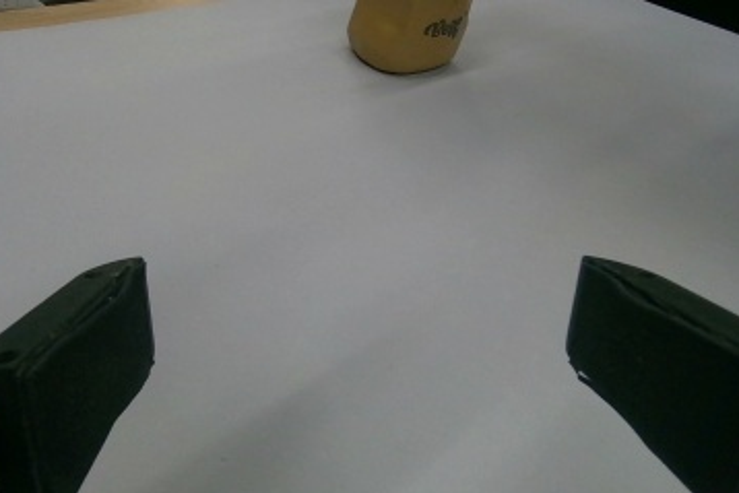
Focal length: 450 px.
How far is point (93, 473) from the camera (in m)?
0.127
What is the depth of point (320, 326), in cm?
17.0
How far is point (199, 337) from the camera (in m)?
0.162
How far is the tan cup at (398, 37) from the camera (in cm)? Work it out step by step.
Physical size ≈ 7.9 cm
Endpoints: (349, 37), (461, 37)
Apparent size = 461 - 349 = 112 px
Depth = focal length · physical size / apparent size = 450 · 7.9 / 112 = 31.7 cm
